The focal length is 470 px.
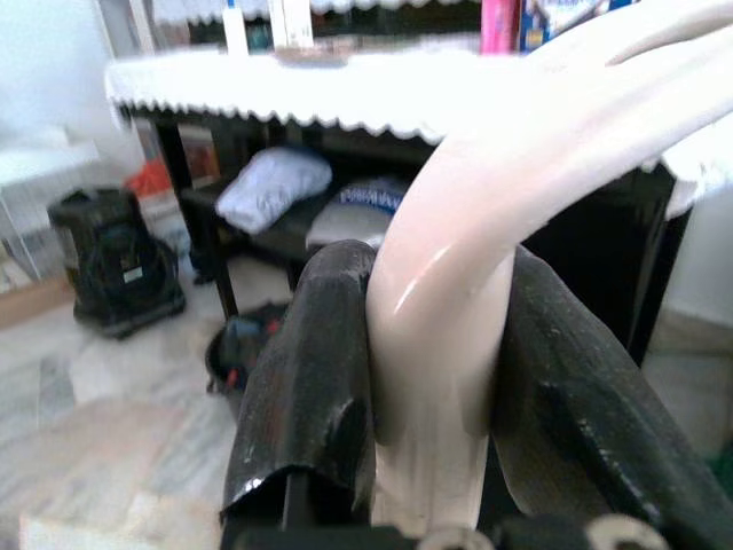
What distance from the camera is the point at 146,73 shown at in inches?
46.92

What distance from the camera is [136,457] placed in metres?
1.027

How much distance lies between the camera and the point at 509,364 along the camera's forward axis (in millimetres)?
68

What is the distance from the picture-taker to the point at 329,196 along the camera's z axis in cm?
101.4

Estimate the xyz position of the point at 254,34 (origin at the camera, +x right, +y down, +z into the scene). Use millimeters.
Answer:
(-290, -565, 1147)

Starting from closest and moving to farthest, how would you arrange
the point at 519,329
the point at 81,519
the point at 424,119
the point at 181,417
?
the point at 519,329, the point at 424,119, the point at 81,519, the point at 181,417

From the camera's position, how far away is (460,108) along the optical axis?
70.9 cm

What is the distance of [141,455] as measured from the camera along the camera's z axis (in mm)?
1033

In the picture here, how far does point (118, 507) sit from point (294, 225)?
0.677 m

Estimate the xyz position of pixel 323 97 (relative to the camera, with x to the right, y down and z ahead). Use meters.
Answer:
(-0.089, -0.303, 0.851)

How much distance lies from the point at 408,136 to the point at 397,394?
761 millimetres

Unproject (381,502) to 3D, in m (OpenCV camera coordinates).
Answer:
(0.002, 0.040, 0.077)

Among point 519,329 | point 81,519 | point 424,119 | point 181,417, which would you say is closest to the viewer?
point 519,329

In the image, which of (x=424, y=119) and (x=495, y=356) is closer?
(x=495, y=356)

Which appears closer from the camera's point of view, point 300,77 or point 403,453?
point 403,453

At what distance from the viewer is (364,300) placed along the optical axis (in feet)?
0.233

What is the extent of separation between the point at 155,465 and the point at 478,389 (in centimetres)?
114.3

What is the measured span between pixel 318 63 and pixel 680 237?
0.749 m

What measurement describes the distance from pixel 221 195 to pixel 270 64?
34.1 centimetres

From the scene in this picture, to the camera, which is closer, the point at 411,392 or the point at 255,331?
the point at 411,392

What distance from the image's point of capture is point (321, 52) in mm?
821

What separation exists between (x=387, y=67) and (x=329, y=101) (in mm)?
140

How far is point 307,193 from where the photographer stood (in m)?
1.034
